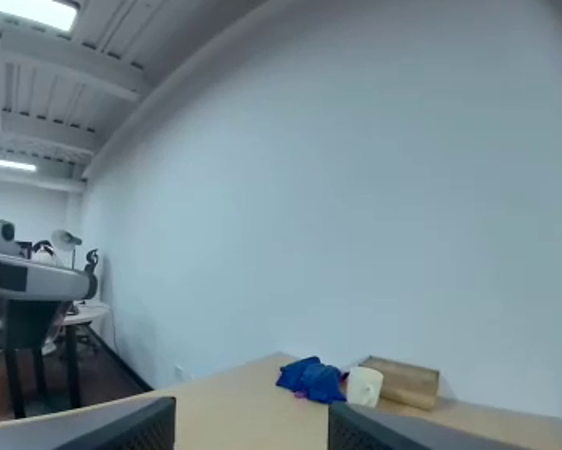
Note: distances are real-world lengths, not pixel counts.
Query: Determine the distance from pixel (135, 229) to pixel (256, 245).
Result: 56.7 inches
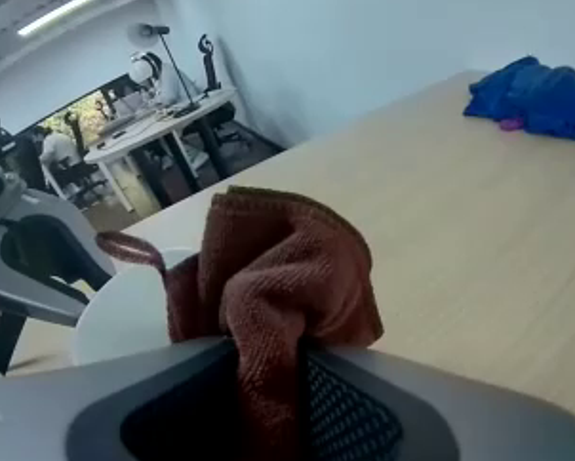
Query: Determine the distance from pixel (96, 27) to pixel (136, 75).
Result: 131.0 inches
